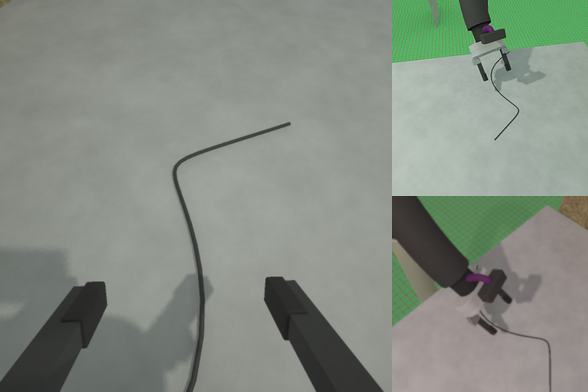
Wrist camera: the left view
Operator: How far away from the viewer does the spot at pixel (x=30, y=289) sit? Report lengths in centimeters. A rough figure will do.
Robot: I'd say 16 cm.
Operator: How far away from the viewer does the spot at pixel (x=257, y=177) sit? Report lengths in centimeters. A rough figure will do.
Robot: I'd say 21 cm.
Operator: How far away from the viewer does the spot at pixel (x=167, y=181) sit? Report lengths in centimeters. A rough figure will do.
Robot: I'd say 21 cm.
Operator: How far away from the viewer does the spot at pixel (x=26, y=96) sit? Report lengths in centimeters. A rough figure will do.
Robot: I'd say 27 cm.
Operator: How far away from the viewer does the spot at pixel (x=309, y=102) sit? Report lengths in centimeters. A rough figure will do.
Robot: I'd say 26 cm.
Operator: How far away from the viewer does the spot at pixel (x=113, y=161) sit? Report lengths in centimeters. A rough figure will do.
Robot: I'd say 22 cm.
